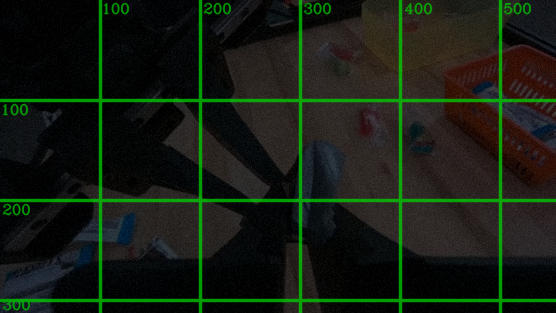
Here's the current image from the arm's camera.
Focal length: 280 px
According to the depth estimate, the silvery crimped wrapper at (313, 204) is 8 cm from the camera.
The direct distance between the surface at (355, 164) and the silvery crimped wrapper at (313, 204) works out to 26 cm.
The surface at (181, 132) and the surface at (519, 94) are 44 cm apart.
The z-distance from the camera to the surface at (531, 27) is 43 cm.
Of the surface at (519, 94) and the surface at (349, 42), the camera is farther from the surface at (349, 42).
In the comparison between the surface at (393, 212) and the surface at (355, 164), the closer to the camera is the surface at (393, 212).
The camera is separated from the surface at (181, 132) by 41 cm.
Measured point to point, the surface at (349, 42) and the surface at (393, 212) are 34 cm apart.
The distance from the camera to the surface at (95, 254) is 30 cm.
